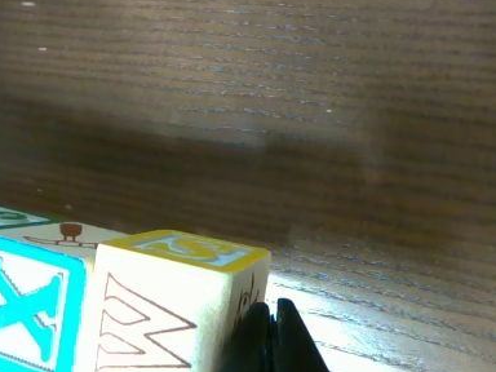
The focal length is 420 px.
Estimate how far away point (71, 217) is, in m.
0.15
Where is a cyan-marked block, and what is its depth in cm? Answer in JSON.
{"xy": [22, 322], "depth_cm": 8.8}
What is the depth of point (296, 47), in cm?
12.9
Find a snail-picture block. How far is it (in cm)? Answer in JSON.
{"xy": [177, 286], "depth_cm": 7.9}
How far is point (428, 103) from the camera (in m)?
0.12
